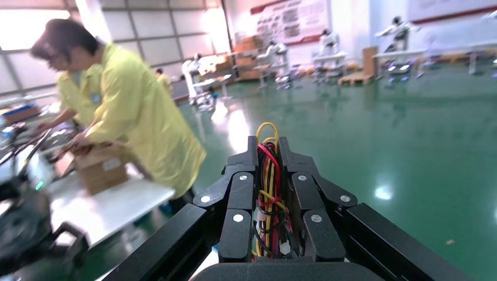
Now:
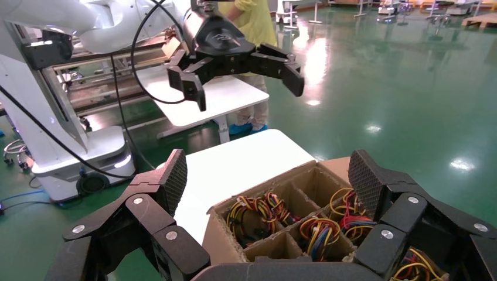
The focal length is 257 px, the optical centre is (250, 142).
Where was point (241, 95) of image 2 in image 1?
[147, 196]
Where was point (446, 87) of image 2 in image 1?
[341, 135]
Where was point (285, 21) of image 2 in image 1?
[199, 102]
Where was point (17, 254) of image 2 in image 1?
out of view
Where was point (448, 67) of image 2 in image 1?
[338, 118]
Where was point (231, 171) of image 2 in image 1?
out of view
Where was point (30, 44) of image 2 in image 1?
out of view
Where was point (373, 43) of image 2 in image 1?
[280, 107]
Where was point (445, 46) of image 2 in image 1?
[335, 100]
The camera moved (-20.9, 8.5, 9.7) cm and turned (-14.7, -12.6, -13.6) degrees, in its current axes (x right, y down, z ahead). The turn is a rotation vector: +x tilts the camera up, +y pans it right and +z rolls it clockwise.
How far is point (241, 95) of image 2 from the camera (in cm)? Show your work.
Same point in image 1: (147, 196)
Lens distortion: small
Without the rotation = (147, 196) rotated by (14.7, 12.6, 13.6) degrees = (207, 111)
Disparity in x = 207 - 241 = -34 px
Pixels from centre = 207 - 250 = -43 px
Depth = (focal length * move right - pixels from centre * move ahead) / disparity = (257 * (-20.9) - (-43) * 9.7) / (-34) = (-5371.3 - (-417.1)) / (-34) = -4954.2 / (-34) = 145.7 cm
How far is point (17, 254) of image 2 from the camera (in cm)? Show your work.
Same point in image 1: out of view, so can't triangulate
Depth by eye ≈ 129.3 cm
